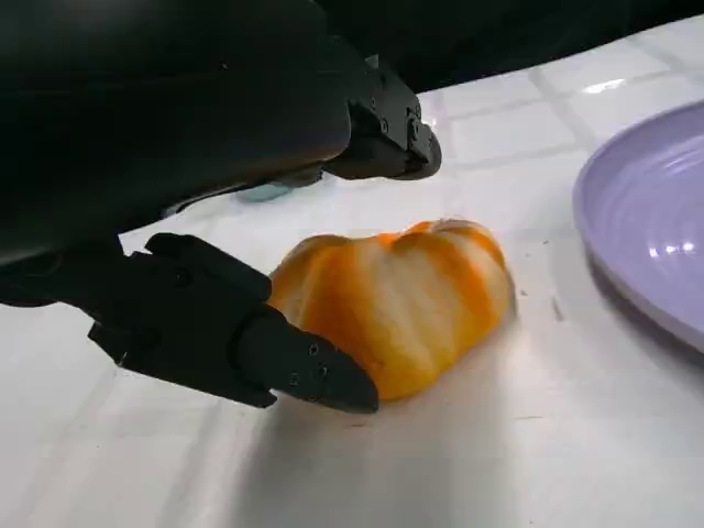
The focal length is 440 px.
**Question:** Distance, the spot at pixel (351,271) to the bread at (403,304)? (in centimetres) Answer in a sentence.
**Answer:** The straight-line distance between the spot at pixel (351,271) and the bread at (403,304) is 2.2 centimetres.

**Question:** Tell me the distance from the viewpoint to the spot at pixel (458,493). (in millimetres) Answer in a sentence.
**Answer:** The spot at pixel (458,493) lies at roughly 134 millimetres from the camera.

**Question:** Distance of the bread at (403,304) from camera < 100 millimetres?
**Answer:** No.

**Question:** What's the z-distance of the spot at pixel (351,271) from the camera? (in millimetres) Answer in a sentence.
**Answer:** The camera is separated from the spot at pixel (351,271) by 150 millimetres.

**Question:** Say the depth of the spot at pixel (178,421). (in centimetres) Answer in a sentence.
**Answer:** The spot at pixel (178,421) appears at a camera distance of 18.9 centimetres.

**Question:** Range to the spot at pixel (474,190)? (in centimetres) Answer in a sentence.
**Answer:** The range from the camera to the spot at pixel (474,190) is 27.1 centimetres.

